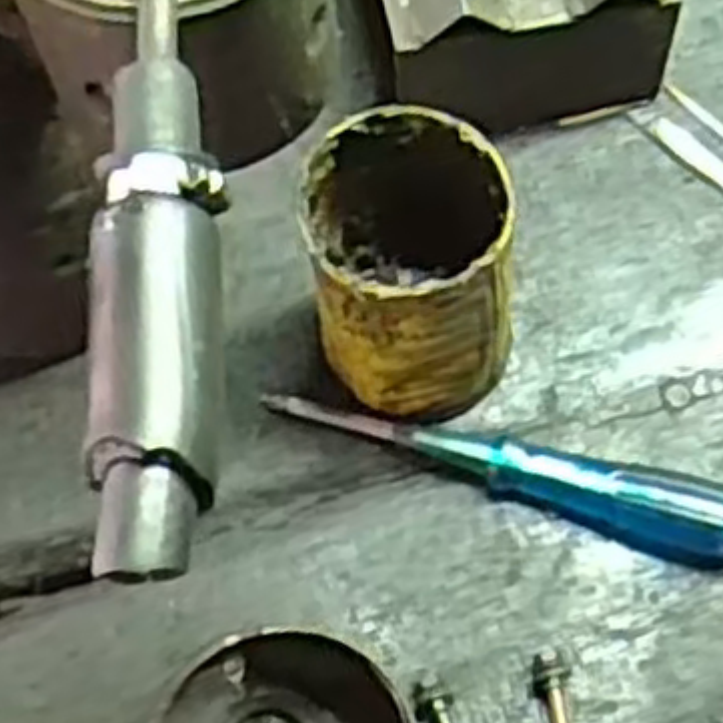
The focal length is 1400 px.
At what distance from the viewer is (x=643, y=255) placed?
0.596 meters

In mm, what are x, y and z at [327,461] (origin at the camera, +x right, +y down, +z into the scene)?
(-13, 40, 566)

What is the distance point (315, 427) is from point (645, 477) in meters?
0.133

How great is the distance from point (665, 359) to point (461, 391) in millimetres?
91

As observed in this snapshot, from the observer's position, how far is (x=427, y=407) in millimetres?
562

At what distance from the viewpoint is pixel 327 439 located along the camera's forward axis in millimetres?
569

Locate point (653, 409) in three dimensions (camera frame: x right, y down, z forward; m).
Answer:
(0.121, 0.020, 0.572)

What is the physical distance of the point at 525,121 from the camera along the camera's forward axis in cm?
61.0

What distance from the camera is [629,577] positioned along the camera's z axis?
1.774 feet

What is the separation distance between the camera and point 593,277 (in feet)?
1.942

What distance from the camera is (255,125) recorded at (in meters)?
0.424

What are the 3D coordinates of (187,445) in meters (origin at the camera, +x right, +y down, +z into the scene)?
(-0.037, 0.018, 0.315)

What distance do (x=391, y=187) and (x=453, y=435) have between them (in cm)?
10.3

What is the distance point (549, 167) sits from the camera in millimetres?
615

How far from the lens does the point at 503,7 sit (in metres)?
0.558
